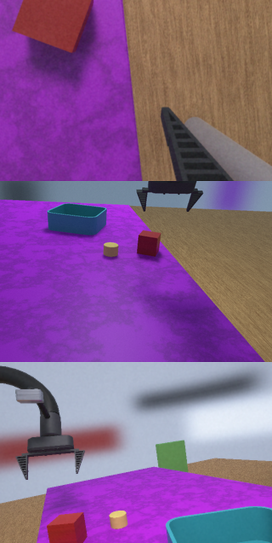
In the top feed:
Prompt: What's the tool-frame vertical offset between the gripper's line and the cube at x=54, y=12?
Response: Up by 0.8 inches

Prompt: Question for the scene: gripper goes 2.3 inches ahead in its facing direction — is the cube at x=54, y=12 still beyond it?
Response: Yes

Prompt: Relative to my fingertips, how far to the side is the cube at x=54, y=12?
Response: Left by 1.0 inches

